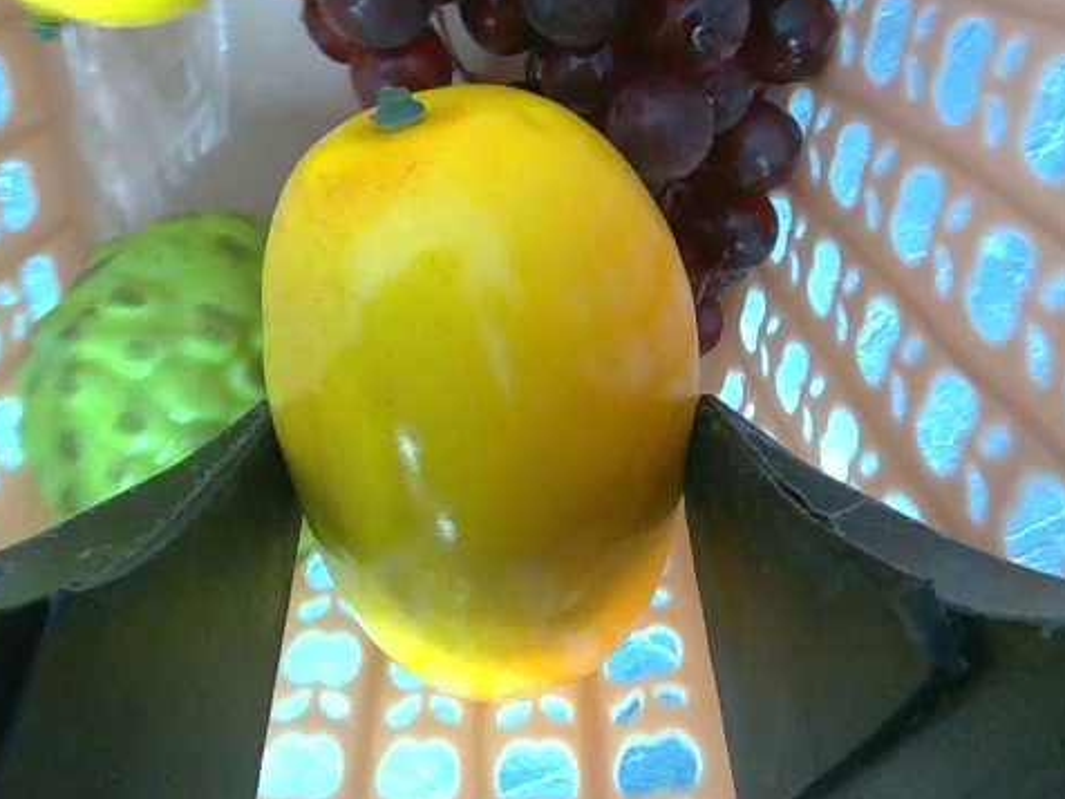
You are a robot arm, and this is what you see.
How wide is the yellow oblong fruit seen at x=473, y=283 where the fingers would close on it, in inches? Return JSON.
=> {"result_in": 2.5}
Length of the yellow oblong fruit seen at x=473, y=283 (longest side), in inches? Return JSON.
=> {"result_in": 3.6}
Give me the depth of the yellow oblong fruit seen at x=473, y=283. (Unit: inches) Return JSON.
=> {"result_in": 4.5}
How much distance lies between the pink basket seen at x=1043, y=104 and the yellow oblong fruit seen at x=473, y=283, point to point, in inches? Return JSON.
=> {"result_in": 2.9}
